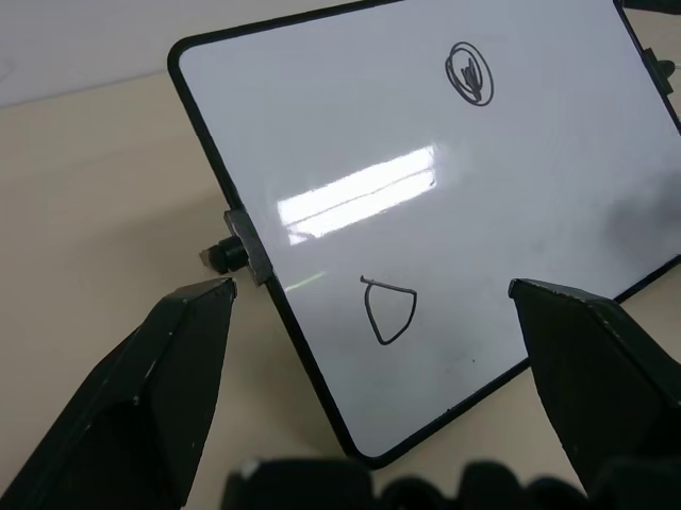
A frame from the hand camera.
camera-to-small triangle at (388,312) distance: 0.18 meters
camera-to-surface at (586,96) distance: 0.24 meters
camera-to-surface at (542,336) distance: 0.09 meters
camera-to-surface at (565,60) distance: 0.24 meters
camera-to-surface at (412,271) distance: 0.19 meters
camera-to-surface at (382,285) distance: 0.19 meters
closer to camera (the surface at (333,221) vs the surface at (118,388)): The surface at (118,388)
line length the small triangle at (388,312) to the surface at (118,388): 0.13 meters
